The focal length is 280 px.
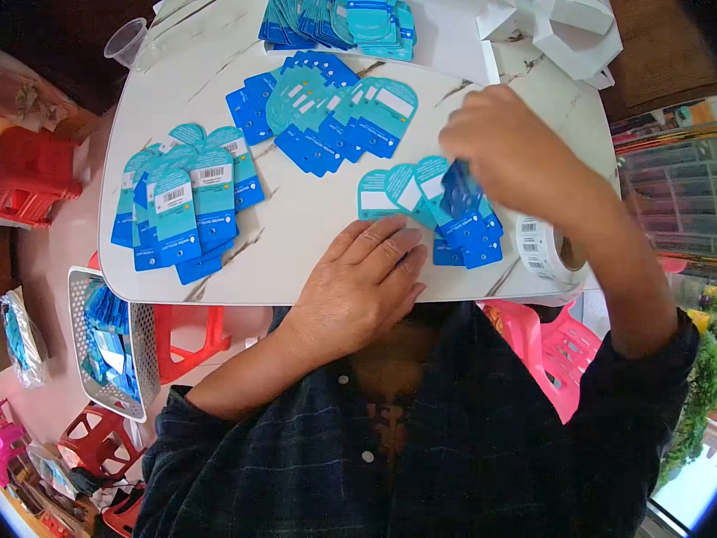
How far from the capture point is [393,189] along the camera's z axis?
261 millimetres

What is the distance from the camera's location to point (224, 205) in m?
0.23

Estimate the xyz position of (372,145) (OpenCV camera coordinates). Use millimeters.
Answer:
(15, -122, 254)

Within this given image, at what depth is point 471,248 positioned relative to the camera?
10.55 inches

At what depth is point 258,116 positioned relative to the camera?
231mm

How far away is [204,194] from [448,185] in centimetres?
21.9

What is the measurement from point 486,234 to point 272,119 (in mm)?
245

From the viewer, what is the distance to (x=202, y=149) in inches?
8.94

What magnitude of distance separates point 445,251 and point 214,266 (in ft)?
0.74

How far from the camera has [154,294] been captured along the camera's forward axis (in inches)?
9.26

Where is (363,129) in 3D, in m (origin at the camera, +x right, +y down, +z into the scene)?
(0.005, -0.138, 0.249)

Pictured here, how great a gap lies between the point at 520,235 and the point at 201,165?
352 millimetres

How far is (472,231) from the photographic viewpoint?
266 millimetres

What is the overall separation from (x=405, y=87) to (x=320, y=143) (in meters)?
0.12

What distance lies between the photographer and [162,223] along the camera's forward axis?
0.712 feet

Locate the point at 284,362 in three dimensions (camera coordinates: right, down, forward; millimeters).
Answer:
(-66, 84, 231)

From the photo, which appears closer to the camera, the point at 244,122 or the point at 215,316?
the point at 244,122

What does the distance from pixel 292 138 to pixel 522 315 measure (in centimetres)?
57.8

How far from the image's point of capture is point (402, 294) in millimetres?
226
